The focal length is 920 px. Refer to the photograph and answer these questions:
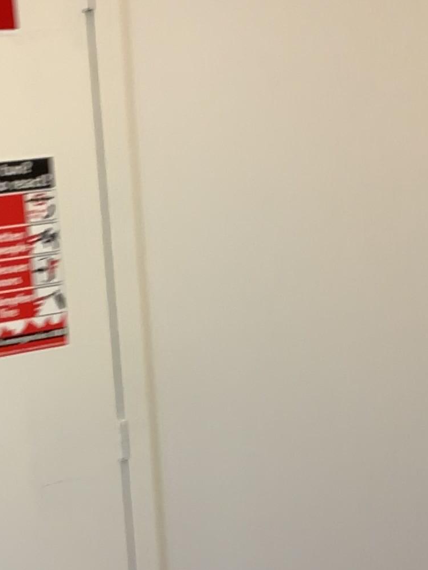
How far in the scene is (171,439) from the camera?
4.91 ft

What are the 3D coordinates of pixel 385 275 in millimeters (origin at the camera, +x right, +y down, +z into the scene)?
(298, -16, 1634)

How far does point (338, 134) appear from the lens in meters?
1.54

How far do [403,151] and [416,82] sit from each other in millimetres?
116

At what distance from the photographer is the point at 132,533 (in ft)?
4.88

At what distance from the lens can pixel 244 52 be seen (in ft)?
4.71

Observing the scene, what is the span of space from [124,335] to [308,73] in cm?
51

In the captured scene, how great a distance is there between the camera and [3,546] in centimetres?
138

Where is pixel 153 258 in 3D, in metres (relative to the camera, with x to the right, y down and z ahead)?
(-0.09, -0.04, 1.43)

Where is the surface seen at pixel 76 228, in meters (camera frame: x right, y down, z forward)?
(-0.20, -0.08, 1.35)

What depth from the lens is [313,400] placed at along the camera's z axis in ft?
5.28

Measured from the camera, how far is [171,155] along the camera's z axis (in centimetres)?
141

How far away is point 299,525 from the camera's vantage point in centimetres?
165

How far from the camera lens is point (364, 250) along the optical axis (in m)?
1.60
